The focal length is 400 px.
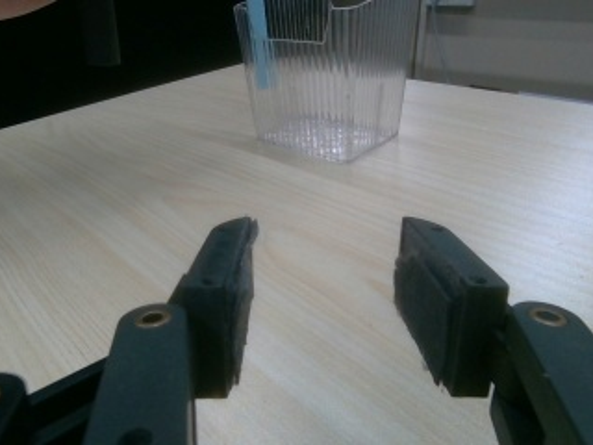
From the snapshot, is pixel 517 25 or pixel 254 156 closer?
pixel 254 156

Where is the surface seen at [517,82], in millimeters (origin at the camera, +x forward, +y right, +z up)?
(1386, 760, 481)

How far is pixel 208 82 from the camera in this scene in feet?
1.77

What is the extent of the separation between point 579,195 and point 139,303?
263 millimetres

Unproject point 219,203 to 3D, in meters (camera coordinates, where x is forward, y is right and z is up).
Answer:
(0.270, -0.052, 0.013)

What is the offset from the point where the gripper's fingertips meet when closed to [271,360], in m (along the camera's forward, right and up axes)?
(0.050, -0.017, -0.049)

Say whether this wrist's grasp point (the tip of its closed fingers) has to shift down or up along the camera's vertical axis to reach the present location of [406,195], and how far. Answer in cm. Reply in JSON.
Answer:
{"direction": "up", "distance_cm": 2.4}

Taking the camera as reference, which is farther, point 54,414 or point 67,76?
point 67,76

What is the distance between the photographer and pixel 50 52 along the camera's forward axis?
0.51m

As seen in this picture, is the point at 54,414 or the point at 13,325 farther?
the point at 13,325

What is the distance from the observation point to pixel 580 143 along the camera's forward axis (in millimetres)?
313

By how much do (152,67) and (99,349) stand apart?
537 mm

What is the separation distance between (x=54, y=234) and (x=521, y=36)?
1510 mm

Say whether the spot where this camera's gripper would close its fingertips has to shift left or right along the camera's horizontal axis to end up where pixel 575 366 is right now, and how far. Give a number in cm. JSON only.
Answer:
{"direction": "right", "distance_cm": 3.1}

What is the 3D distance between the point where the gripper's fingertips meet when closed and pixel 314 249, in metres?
0.11

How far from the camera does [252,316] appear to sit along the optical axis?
18.3 cm

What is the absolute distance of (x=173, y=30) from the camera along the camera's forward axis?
60.5cm

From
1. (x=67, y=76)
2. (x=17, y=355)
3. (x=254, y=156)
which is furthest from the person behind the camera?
(x=67, y=76)

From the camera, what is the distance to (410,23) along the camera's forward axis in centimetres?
29.3

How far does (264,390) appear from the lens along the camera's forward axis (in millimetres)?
151

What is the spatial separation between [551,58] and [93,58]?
144.3cm

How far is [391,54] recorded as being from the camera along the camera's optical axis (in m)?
0.29

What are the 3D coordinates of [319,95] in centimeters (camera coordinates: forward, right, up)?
(28.8, 1.6, 9.1)

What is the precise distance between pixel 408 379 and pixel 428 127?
26.3 centimetres

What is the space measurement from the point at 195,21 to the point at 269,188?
1.545 ft

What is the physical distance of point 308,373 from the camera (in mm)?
156

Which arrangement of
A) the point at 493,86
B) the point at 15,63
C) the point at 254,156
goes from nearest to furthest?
the point at 254,156
the point at 15,63
the point at 493,86
